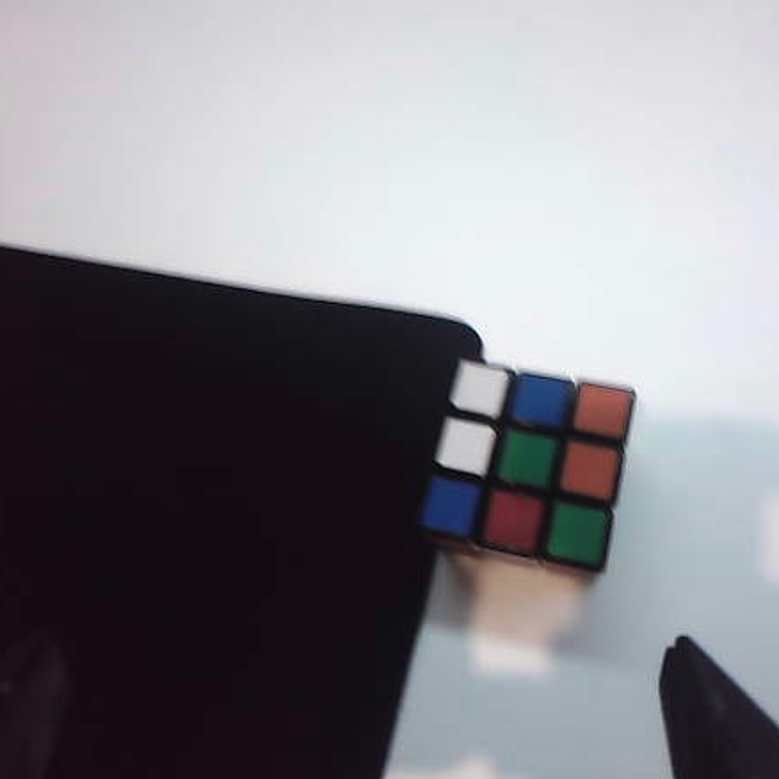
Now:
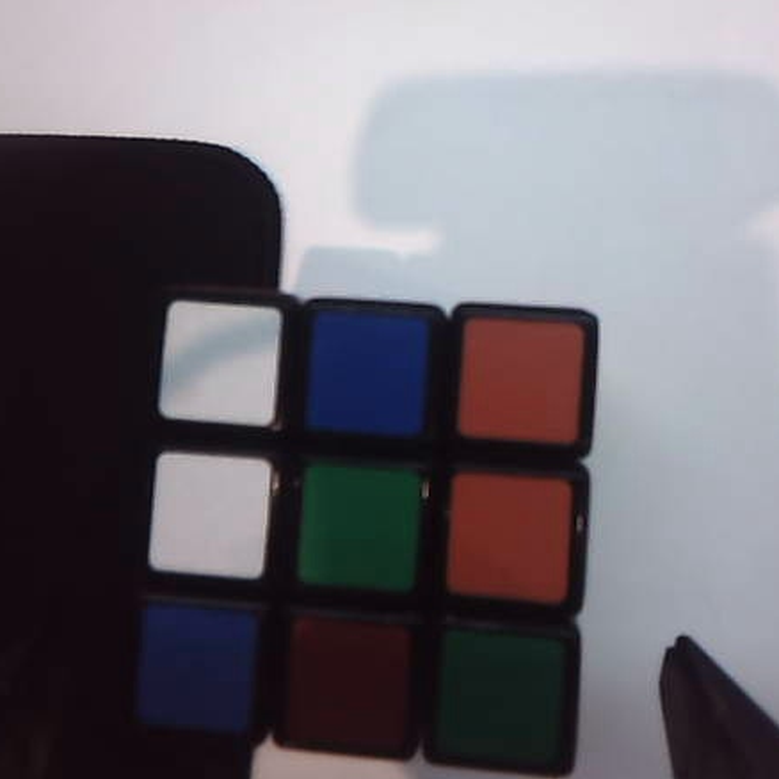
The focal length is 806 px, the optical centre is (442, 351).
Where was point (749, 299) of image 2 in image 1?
[718, 435]
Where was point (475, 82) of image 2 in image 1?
[589, 313]
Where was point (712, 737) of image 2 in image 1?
on the gripper
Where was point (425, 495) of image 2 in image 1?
[556, 449]
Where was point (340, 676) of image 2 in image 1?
[511, 517]
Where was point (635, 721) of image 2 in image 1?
[638, 652]
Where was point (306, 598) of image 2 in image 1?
[501, 484]
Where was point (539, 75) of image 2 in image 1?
[621, 314]
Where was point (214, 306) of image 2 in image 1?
[480, 367]
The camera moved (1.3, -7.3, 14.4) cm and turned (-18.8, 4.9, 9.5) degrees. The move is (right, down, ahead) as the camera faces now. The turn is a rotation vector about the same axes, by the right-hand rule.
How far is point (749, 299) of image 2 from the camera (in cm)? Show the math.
Match in image 1: (718, 435)
Lens distortion: small
Corrected for the turn = (718, 435) rotated by (18.8, -4.9, -9.5) degrees = (637, 128)
Disparity in y = 128 - 299 = -171 px
Pixels from centre = 128 - 351 = -223 px
Depth = (focal length * move down - pixels from centre * move ahead) / disparity = (806 * (-7.3) - (-223) * 14.4) / (-171) = (-5883.8 - (-3211.2)) / (-171) = -2672.6 / (-171) = 15.6 cm
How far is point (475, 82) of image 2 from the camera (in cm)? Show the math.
Match in image 1: (589, 313)
Lens distortion: small
Corrected for the turn = (589, 313) rotated by (18.8, -4.9, -9.5) degrees = (495, 16)
Disparity in y = 16 - 82 = -66 px
Pixels from centre = 16 - 351 = -335 px
Depth = (focal length * move down - pixels from centre * move ahead) / disparity = (806 * (-7.3) - (-335) * 14.4) / (-66) = (-5883.8 - (-4824)) / (-66) = -1059.8 / (-66) = 16.1 cm
